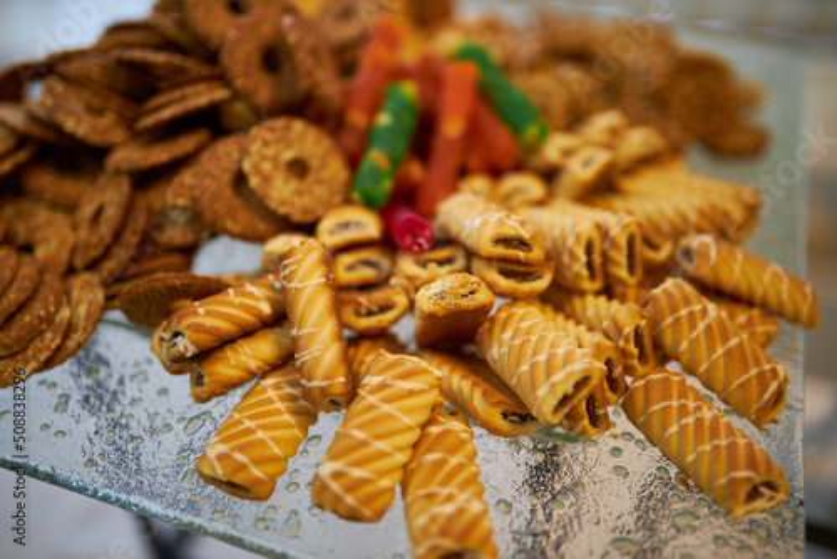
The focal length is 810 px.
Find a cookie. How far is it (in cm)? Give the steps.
Position in the image: (295, 168)
Endpoints: (251, 129), (337, 205)
Size in the image = sqrt((337 - 251)^2 + (205 - 129)^2) = 115 px
True size ≈ 5.5 cm
Depth = focal length * true size / size in the image = 810 * 5.5 / 115 = 38.7 cm
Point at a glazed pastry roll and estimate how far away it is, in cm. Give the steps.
Position in the image: (317, 327)
Endpoints: (302, 243), (330, 410)
Size in the image = sqrt((330 - 302)^2 + (410 - 243)^2) = 169 px
True size ≈ 6.4 cm
Depth = focal length * true size / size in the image = 810 * 6.4 / 169 = 30.7 cm
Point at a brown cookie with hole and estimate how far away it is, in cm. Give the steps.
Position in the image: (164, 295)
Endpoints: (118, 307), (226, 282)
Size in the image = sqrt((226 - 118)^2 + (307 - 282)^2) = 111 px
True size ≈ 4.8 cm
Depth = focal length * true size / size in the image = 810 * 4.8 / 111 = 35.0 cm
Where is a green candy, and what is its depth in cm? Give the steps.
Position in the image: (506, 97)
Endpoints: (464, 42), (539, 144)
Size in the image = sqrt((539 - 464)^2 + (144 - 42)^2) = 127 px
True size ≈ 6.8 cm
Depth = focal length * true size / size in the image = 810 * 6.8 / 127 = 43.4 cm
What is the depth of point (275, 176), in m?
0.39
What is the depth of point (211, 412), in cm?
32.4
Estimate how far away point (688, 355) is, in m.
0.32
